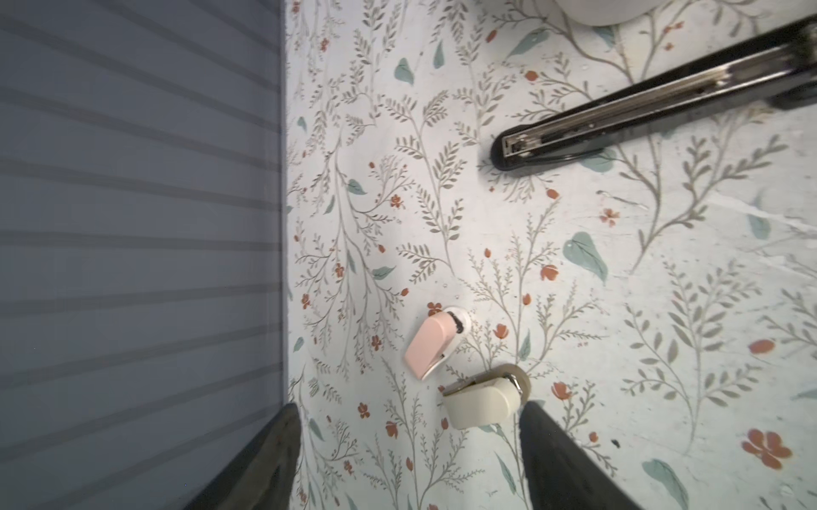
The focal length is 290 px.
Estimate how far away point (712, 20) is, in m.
0.157
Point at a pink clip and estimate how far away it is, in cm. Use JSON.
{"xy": [431, 342], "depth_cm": 21.8}
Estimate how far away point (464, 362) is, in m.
0.244
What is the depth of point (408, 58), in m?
0.278
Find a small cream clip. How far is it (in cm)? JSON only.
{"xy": [480, 404], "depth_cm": 19.5}
